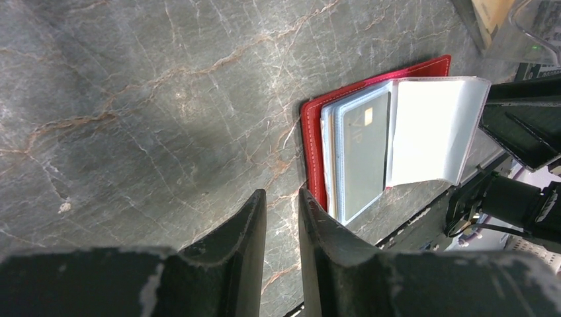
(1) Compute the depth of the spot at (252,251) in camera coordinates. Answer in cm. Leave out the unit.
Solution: 9
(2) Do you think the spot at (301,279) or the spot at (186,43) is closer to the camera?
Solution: spot at (186,43)
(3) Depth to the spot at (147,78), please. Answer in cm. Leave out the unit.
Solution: 12
